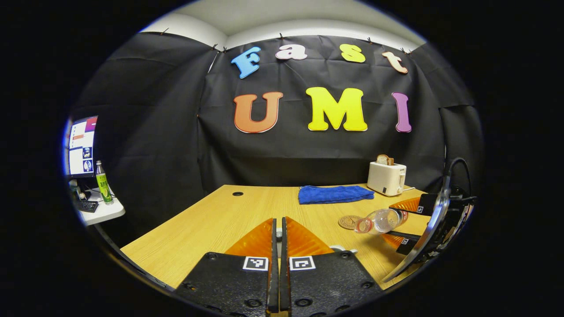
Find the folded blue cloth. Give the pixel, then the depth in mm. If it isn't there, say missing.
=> x=335, y=194, 562 mm
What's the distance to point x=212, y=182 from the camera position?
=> 854 mm
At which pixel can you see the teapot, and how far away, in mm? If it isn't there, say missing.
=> missing
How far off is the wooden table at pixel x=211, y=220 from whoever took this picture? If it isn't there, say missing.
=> 365 mm
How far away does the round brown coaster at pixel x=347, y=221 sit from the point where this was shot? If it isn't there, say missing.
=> 361 mm
